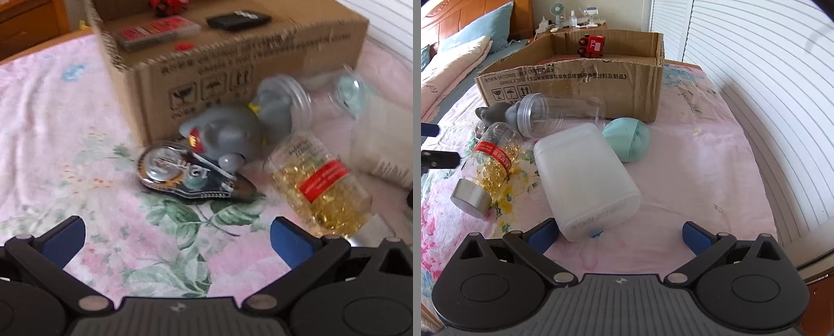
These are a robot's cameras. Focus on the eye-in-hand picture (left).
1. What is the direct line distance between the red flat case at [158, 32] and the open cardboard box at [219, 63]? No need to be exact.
137 mm
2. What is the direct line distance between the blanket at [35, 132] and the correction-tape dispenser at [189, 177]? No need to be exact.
155 mm
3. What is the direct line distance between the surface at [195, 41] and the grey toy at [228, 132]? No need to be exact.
164 mm
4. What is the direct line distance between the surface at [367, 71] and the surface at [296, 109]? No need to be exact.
194 mm
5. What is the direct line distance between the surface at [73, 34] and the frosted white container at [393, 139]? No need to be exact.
409 mm
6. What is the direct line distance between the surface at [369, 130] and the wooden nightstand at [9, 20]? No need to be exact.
1095 mm
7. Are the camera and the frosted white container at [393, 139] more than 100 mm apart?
Yes
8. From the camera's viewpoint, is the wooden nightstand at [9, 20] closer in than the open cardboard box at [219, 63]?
No
